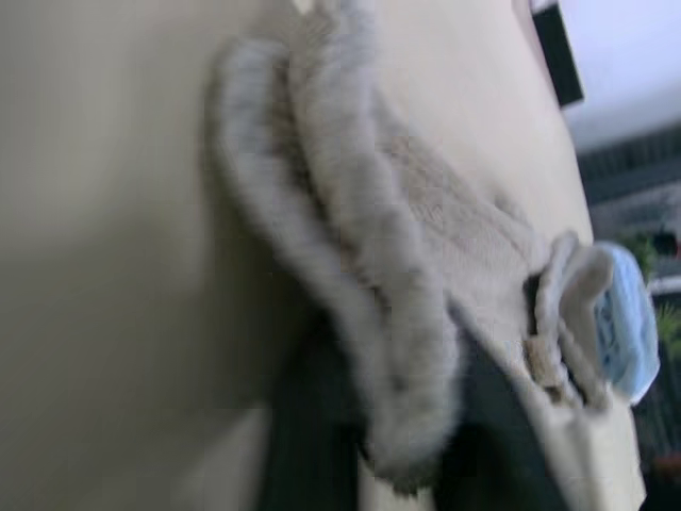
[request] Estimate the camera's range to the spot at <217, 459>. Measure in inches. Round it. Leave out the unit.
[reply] 3
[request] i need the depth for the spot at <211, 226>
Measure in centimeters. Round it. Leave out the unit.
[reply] 8
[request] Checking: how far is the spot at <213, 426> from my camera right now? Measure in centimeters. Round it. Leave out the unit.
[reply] 7
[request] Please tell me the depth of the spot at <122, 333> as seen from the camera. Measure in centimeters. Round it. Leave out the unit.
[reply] 7
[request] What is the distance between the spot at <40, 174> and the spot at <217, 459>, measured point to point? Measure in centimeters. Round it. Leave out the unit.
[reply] 5
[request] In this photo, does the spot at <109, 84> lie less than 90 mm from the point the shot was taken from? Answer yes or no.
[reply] yes
